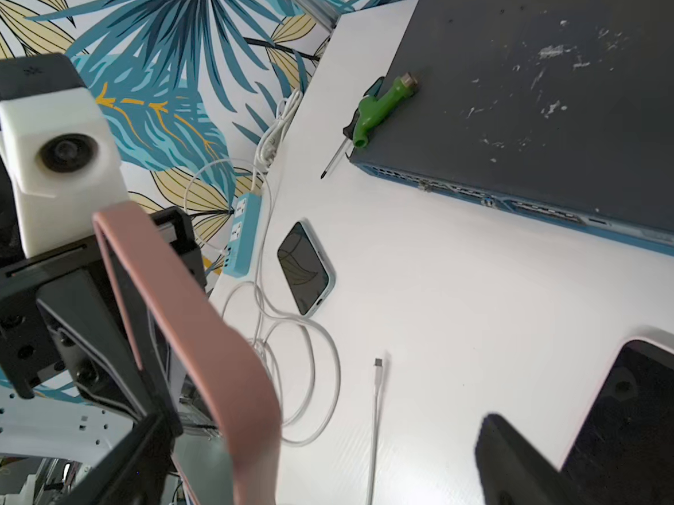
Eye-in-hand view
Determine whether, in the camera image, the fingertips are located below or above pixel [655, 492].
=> The fingertips appear above pixel [655, 492] in the camera image.
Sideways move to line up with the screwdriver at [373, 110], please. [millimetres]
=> 63 mm to the right, roughly.
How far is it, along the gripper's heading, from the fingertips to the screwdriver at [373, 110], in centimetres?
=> About 43.5 cm along the axis.
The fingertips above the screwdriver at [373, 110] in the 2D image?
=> No.
